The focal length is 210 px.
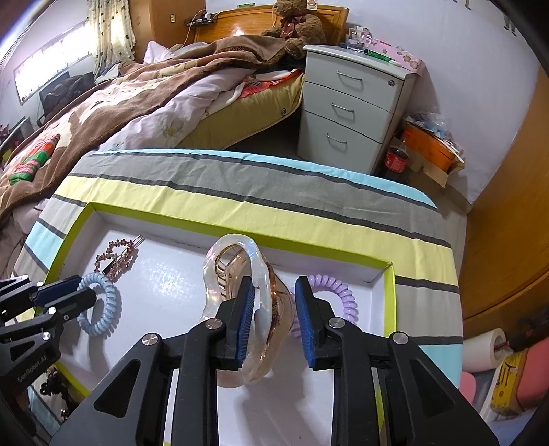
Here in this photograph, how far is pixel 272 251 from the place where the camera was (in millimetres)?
146

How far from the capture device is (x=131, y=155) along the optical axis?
245mm

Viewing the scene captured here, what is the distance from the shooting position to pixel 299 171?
221 millimetres

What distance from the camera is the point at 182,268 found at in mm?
154

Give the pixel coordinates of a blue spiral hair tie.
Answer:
(103, 305)

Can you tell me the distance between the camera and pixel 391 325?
0.348 feet

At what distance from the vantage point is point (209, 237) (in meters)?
0.151

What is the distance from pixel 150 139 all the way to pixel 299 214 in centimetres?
46.0

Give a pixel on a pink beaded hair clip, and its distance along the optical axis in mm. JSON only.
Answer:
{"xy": [114, 255], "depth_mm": 152}

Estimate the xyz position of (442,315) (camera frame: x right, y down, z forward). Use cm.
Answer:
(15.1, 7.5, 13.2)

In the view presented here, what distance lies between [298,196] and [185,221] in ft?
0.356

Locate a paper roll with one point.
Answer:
(487, 350)

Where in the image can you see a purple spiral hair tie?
(339, 295)

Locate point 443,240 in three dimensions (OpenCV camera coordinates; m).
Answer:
(0.187, 0.011, 0.177)

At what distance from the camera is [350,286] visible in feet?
0.487

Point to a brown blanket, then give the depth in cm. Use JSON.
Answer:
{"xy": [119, 102], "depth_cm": 55.2}

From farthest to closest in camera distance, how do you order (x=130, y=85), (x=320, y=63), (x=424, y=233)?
(x=130, y=85)
(x=320, y=63)
(x=424, y=233)

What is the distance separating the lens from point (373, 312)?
13.5 centimetres

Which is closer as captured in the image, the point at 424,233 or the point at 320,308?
the point at 320,308

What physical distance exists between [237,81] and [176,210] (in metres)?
0.694

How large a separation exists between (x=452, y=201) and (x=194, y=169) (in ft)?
4.487

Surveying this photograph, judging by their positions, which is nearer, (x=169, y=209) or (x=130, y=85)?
(x=169, y=209)
